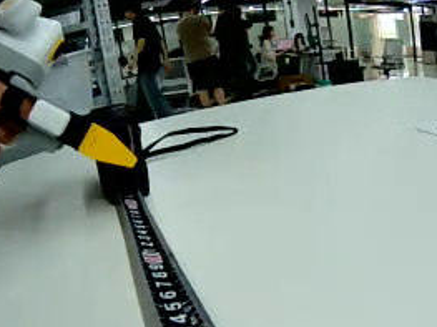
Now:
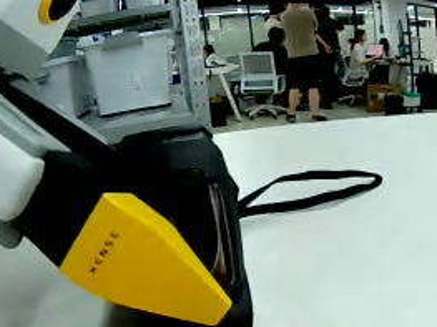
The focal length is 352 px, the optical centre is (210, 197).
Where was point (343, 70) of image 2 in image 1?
[254, 66]
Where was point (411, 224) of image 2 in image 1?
[244, 147]
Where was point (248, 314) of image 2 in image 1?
[146, 171]
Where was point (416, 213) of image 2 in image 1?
[250, 142]
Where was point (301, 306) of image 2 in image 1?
[175, 179]
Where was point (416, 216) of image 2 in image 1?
[249, 144]
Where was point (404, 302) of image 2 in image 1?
[226, 172]
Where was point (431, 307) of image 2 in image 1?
[240, 171]
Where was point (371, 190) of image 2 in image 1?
[227, 137]
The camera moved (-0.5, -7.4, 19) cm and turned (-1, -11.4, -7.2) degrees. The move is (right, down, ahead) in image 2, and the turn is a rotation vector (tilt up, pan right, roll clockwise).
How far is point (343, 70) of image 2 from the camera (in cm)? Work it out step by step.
Match in image 1: (254, 66)
Lens distortion: too large to triangulate
Depth ≈ 410.5 cm
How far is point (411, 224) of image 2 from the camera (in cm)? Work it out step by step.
Match in image 1: (244, 147)
Lens distortion: too large to triangulate
Depth ≈ 20.7 cm
